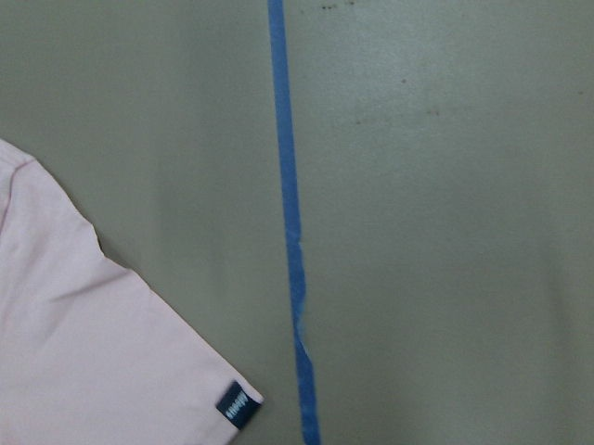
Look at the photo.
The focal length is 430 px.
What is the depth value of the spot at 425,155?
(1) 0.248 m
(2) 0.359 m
1
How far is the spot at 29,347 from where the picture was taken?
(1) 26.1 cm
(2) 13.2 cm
1
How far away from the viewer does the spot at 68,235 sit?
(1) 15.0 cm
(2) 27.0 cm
2
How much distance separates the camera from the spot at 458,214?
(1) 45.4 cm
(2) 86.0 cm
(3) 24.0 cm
3
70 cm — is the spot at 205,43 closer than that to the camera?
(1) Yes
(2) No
1
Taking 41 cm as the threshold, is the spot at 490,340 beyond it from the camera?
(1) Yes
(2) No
2
